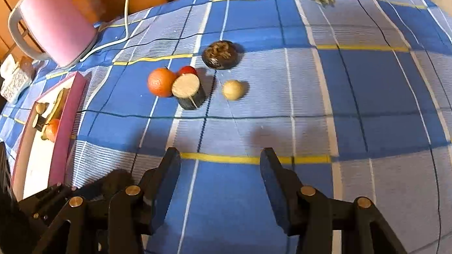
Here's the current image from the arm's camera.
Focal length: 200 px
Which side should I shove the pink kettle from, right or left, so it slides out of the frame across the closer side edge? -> right
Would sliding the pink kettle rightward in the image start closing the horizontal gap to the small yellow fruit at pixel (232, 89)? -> yes
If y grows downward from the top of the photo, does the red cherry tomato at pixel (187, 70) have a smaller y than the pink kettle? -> no
